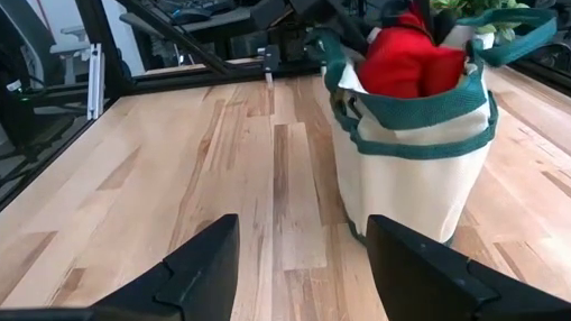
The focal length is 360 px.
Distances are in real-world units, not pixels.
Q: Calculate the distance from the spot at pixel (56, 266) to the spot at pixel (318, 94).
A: ~17.8 inches.
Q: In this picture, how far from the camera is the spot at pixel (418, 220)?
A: ~9.9 inches.
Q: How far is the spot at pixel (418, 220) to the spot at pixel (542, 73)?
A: ~19.8 inches.
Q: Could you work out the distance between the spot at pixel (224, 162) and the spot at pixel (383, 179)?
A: ~10.0 inches.
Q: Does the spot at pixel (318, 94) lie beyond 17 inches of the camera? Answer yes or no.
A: Yes.
